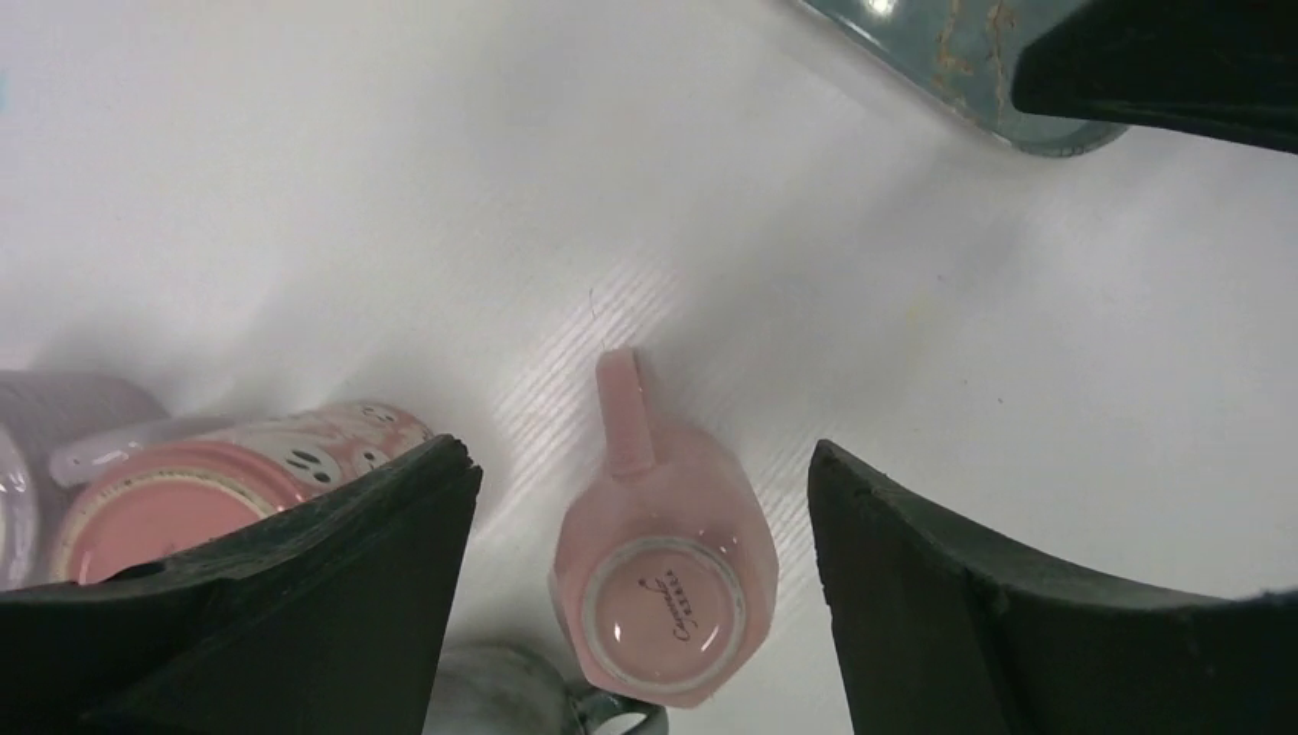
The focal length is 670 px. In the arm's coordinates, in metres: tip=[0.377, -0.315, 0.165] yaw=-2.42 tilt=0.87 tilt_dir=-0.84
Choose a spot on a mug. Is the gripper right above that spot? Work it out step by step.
Mug: pixel (639, 460)
Spot straight below the gripper: (651, 416)
Offset right in the picture ~ -0.003 m
Offset up in the picture ~ -0.013 m
Picture right, in the arm's axes = (cos(yaw), sin(yaw)) = (cos(-2.42), sin(-2.42)) = (-0.751, -0.661)
Picture up, in the arm's axes = (-sin(yaw), cos(yaw)) = (0.661, -0.751)
Move = offset right * picture right + offset up * picture up = -0.003 * (-0.751, -0.661) + (-0.013) * (0.661, -0.751) = (-0.006, 0.012) m
Target = tip + move = (0.377, -0.315) + (-0.006, 0.012) = (0.371, -0.303) m
Length of the move = sqrt((-0.006)**2 + 0.012**2) = 0.013 m
Lined up (within 0.02 m)? 0.013 < 0.02, so yes
